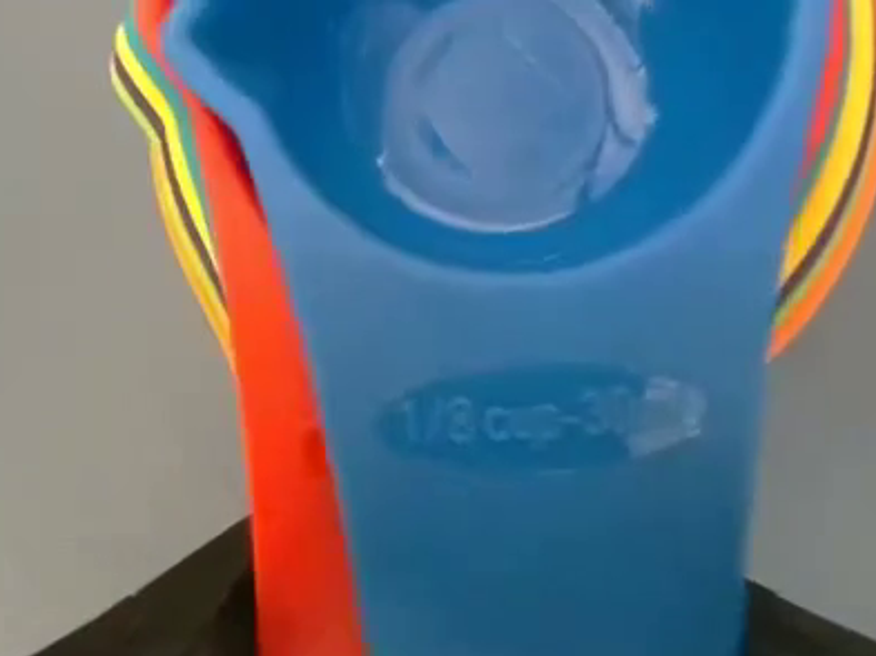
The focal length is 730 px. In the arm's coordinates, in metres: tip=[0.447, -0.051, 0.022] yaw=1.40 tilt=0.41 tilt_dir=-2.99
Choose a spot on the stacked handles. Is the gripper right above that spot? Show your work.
Stacked handles: pixel (540, 558)
Where the gripper would land: (434, 534)
Error right in the picture ≈ 0.013 m
Error up in the picture ≈ 0.002 m
Picture right, in the arm's axes = (cos(yaw), sin(yaw)) = (cos(1.40), sin(1.40)) = (0.170, 0.985)
Picture up, in the arm's axes = (-sin(yaw), cos(yaw)) = (-0.985, 0.170)
Move = error right * picture right + error up * picture up = 0.013 * (0.170, 0.985) + 0.002 * (-0.985, 0.170) = (0.000, 0.013) m
Target = tip + move = (0.447, -0.051) + (0.000, 0.013) = (0.447, -0.038) m
Length of the move = sqrt(0.000^2 + 0.013^2) = 0.013 m
Lined up (within 0.02 m)? 0.013 < 0.02, so yes
